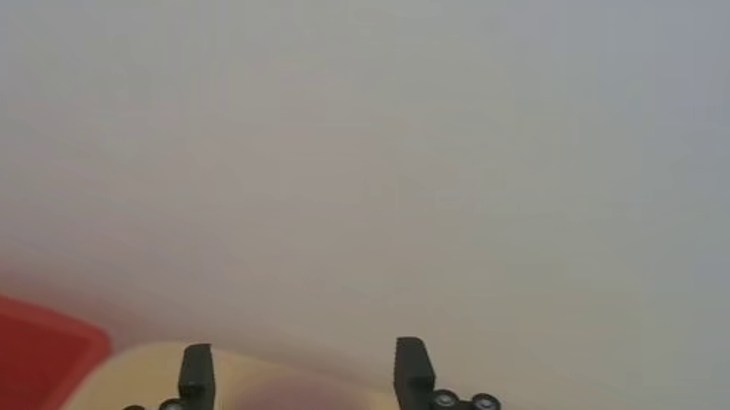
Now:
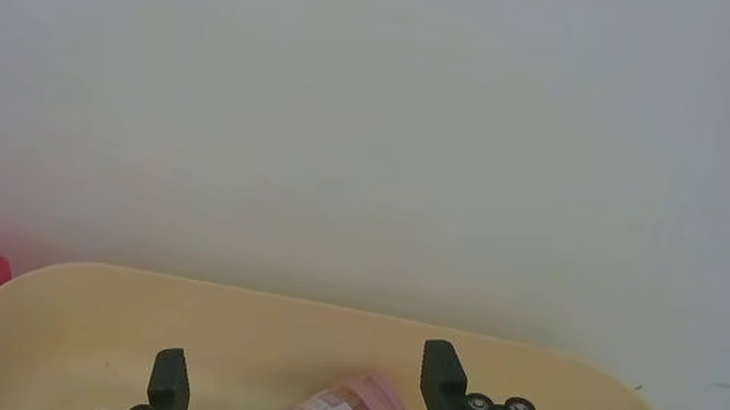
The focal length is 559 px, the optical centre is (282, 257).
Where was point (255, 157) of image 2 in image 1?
[350, 258]
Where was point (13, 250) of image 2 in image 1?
[105, 319]
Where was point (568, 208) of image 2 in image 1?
[658, 333]
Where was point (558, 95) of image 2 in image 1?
[655, 229]
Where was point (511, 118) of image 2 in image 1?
[606, 246]
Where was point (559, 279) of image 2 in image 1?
[644, 398]
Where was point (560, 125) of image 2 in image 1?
[656, 256]
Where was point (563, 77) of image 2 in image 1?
[662, 213]
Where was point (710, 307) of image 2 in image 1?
out of view
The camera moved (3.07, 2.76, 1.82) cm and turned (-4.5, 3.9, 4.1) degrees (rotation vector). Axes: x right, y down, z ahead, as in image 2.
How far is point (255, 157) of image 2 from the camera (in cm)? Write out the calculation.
Match in image 1: (350, 258)
Lens distortion: small
With the camera's turn undone = (350, 258) rotated by (4.5, -3.9, -4.1) degrees = (310, 211)
Shift in x = 310 - 255 = 55 px
Pixels from centre = 310 - 282 = 28 px
Depth = (focal length * move right - pixels from centre * move ahead) / shift = (559 * 3.07 - 28 * 1.82) / 55 = (1716.13 - 50.96) / 55 = 1665.17 / 55 = 30.3 cm
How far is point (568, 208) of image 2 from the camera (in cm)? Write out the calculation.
Match in image 1: (658, 333)
Lens distortion: small
With the camera's turn undone = (658, 333) rotated by (4.5, -3.9, -4.1) degrees = (606, 262)
Shift in y = 262 - 208 = 54 px
Pixels from centre = 262 - 257 = 5 px
Depth = (focal length * move down - pixels from centre * move ahead) / shift = (559 * 2.76 - 5 * 1.82) / 54 = (1542.84 - 9.1) / 54 = 1533.74 / 54 = 28.4 cm
